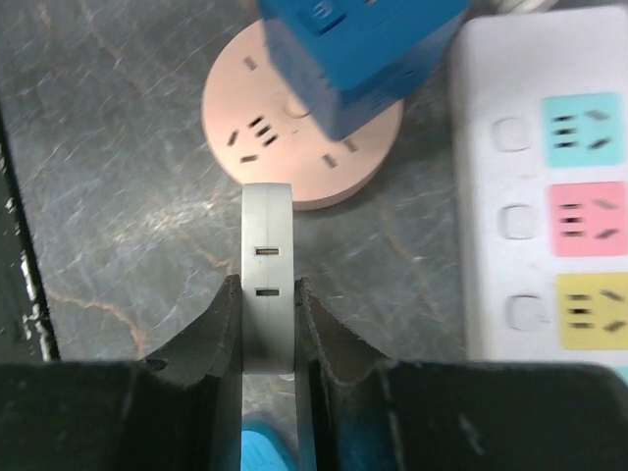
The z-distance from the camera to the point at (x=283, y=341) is 0.128 meters.
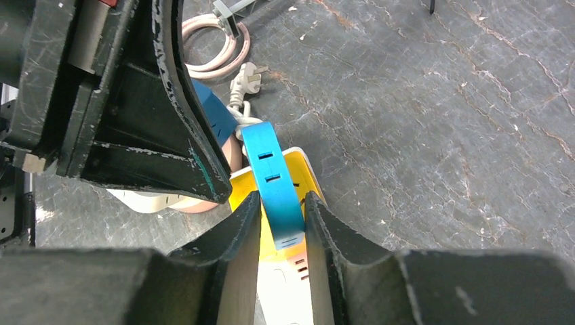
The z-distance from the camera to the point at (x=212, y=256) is 0.071 meters.
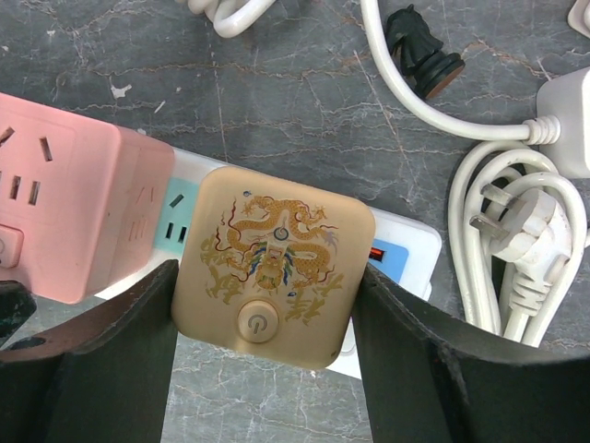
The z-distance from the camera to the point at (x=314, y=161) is 0.207 meters.
